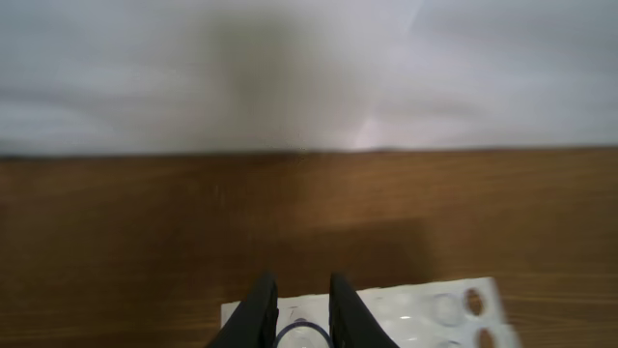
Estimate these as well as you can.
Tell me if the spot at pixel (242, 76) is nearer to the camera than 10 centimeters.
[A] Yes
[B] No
[B] No
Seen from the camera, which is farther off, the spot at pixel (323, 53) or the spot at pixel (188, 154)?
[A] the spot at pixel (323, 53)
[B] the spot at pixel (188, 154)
[B] the spot at pixel (188, 154)
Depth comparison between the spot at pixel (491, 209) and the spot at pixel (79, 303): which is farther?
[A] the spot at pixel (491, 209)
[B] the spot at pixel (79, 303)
[A] the spot at pixel (491, 209)
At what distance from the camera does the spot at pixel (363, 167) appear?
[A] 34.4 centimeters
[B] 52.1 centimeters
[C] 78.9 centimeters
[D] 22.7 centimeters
[A] 34.4 centimeters
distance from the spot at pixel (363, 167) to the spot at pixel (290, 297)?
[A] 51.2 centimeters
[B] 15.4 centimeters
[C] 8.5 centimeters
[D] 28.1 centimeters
[B] 15.4 centimeters
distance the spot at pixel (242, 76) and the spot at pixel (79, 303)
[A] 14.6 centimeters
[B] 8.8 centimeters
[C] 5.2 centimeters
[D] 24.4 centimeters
[D] 24.4 centimeters
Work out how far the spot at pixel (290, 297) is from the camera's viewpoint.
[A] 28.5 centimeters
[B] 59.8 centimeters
[A] 28.5 centimeters
